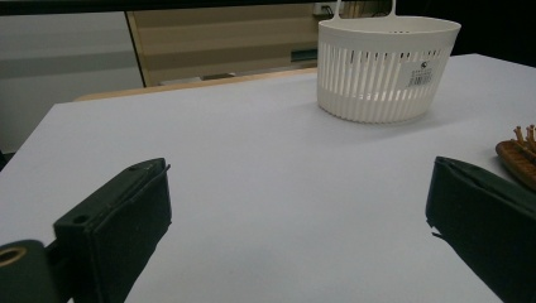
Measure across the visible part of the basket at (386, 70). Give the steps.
True size ≈ 14.5 cm
Edges: (319, 41), (437, 84)
Size in pixels = √((437 - 319)² + (84 - 41)²) = 126 px
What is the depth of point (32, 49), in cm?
112.9
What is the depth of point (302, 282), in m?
0.157
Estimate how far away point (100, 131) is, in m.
0.315
